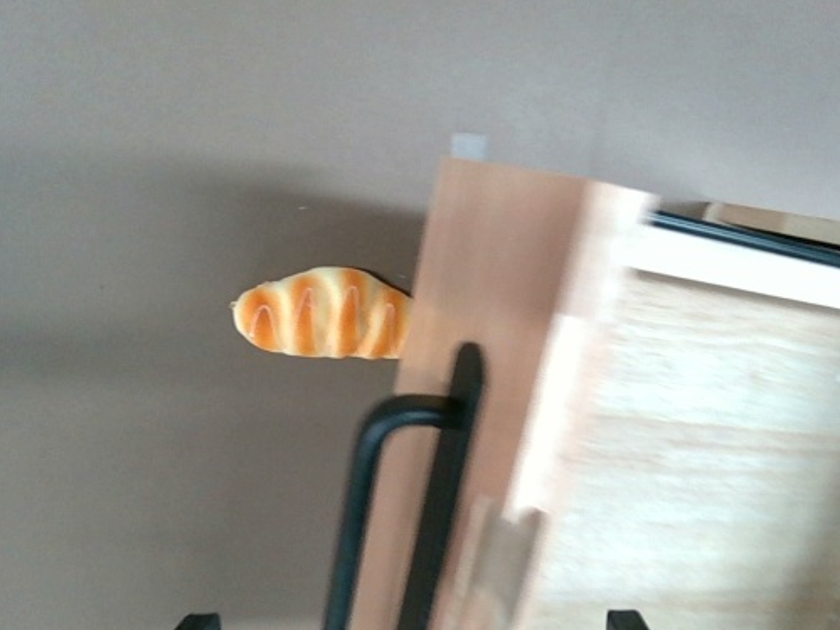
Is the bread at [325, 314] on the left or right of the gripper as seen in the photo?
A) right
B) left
B)
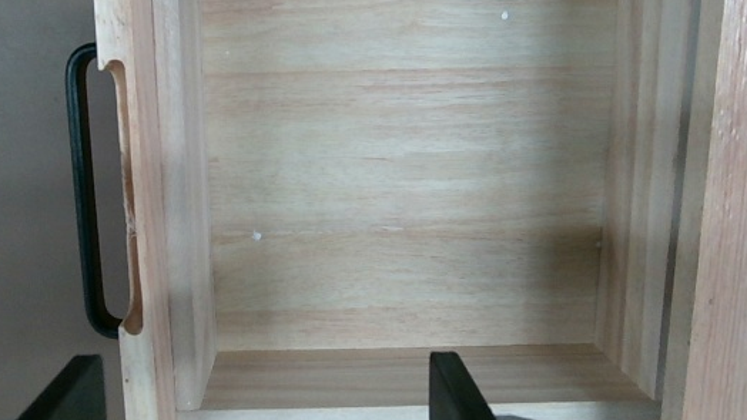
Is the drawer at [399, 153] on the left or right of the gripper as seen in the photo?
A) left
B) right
B)
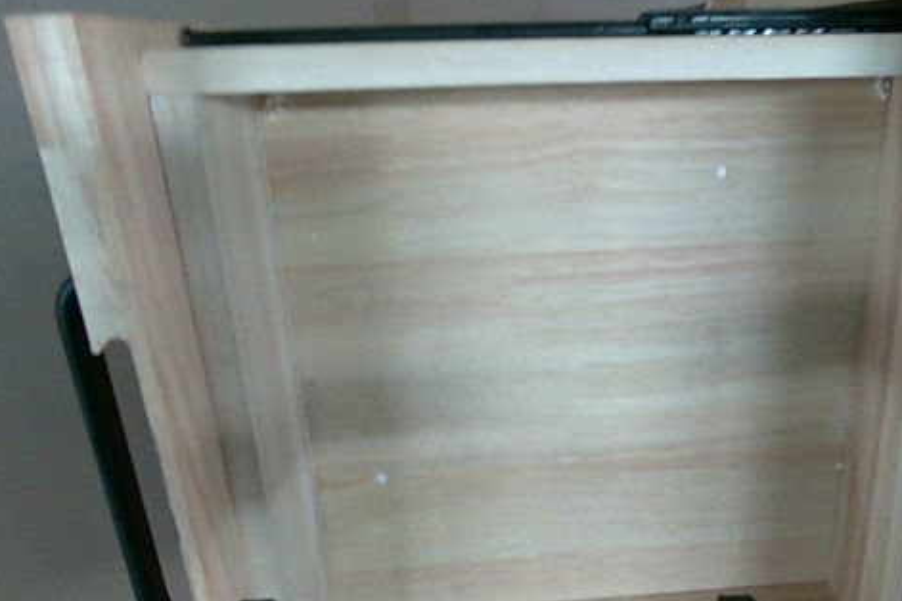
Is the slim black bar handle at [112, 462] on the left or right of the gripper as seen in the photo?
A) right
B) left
B)
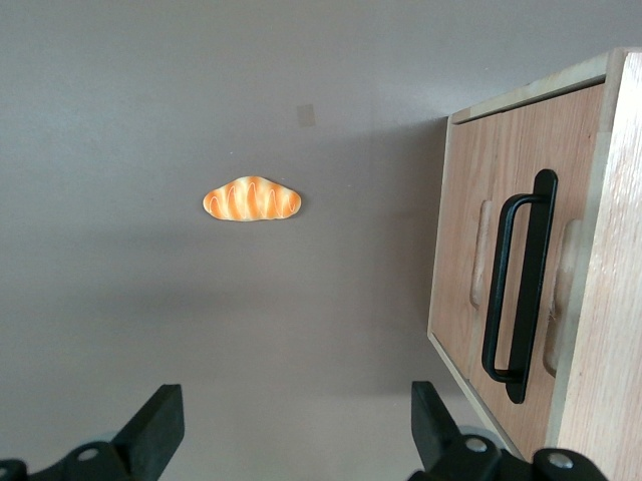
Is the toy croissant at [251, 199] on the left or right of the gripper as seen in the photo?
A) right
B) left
B)
